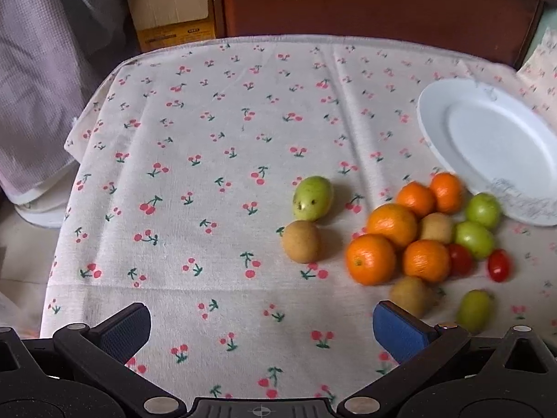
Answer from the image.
Is the brown round fruit near (301,242) too wide for gripper fingers that max out at 1.7 in? (yes/no)
Answer:
no
To move the brown round fruit near (301,242) onto the spot where the yellow-green oval fruit near (312,198) is, which way and how far in camera left/right, up/down and forward/back? Answer in inches. Positive means right and down and forward.
Answer:
0.4, -1.1, 0.6
